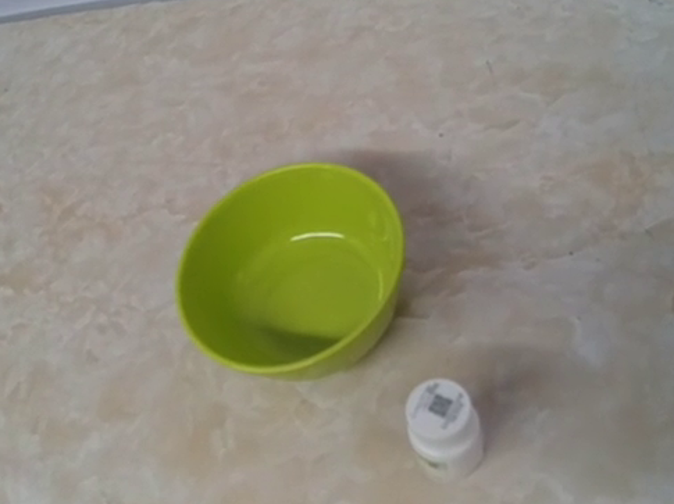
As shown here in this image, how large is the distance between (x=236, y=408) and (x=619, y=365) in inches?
7.29

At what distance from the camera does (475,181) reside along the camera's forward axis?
38.2cm

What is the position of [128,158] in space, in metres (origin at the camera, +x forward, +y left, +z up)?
(0.478, 0.144, 0.065)

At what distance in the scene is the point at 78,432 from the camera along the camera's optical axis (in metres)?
0.369

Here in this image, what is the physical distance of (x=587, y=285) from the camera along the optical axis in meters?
0.331

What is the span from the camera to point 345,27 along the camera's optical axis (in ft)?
1.588

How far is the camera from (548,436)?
0.298 metres

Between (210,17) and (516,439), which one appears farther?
(210,17)

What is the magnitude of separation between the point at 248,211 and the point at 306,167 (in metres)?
0.039

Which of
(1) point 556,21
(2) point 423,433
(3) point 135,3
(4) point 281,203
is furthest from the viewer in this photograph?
(3) point 135,3

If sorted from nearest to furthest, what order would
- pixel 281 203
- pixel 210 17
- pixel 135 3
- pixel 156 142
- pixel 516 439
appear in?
pixel 516 439
pixel 281 203
pixel 156 142
pixel 210 17
pixel 135 3

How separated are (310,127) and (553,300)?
7.52 inches

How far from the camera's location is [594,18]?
42.2 centimetres

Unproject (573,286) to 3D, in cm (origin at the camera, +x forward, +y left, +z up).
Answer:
(33.3, -11.4, -1.6)

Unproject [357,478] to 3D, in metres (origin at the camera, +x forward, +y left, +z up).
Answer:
(0.313, -0.010, -0.103)

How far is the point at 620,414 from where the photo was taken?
0.294m

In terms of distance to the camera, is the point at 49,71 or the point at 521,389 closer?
the point at 521,389

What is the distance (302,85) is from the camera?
46.3 centimetres

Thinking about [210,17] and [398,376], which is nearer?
[398,376]

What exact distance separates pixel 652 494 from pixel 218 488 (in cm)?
19.8

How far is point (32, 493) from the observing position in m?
0.356

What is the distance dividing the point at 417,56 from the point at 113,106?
0.232 meters

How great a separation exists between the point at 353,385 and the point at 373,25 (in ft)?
0.853
